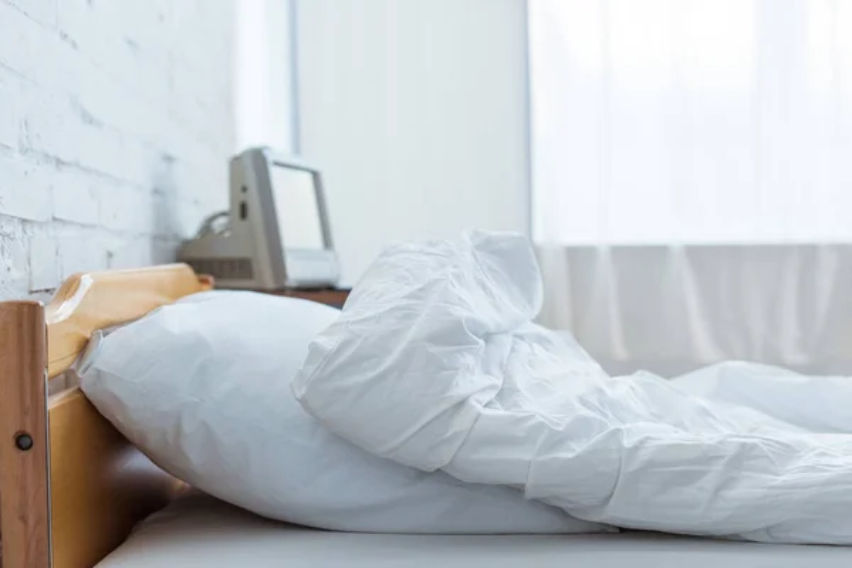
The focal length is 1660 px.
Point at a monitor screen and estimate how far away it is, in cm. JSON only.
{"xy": [297, 208], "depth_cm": 290.5}
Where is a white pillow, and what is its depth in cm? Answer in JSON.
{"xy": [264, 432], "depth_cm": 181.4}
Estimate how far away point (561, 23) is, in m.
3.337
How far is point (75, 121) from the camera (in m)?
2.168
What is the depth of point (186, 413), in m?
1.805
